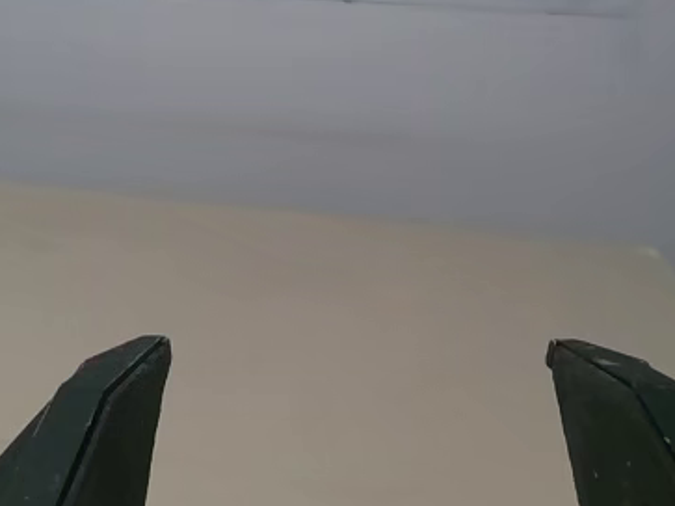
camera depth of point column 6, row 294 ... 0.70 m
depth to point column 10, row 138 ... 1.47 m
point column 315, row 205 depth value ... 1.47 m
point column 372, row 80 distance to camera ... 1.39 m
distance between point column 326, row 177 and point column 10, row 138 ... 0.65 m
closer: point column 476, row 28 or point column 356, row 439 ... point column 356, row 439
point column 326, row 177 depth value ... 1.45 m
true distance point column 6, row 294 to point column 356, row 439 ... 0.39 m
